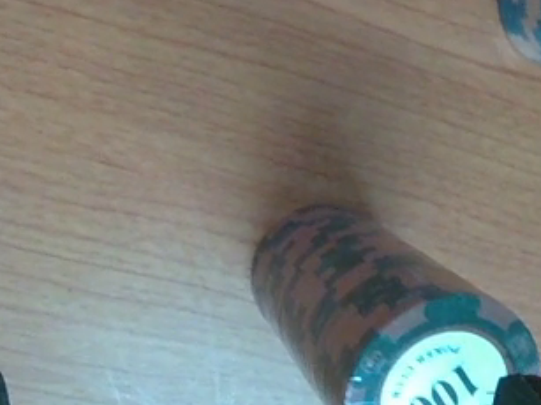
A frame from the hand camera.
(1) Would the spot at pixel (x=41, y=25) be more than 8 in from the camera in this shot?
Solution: Nope
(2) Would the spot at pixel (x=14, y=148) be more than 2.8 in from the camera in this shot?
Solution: Yep
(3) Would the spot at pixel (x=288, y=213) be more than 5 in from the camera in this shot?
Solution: Yep
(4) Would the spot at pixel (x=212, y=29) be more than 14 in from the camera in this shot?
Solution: Nope
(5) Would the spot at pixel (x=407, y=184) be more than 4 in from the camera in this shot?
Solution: Yep
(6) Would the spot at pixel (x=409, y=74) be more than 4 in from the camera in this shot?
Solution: Yep
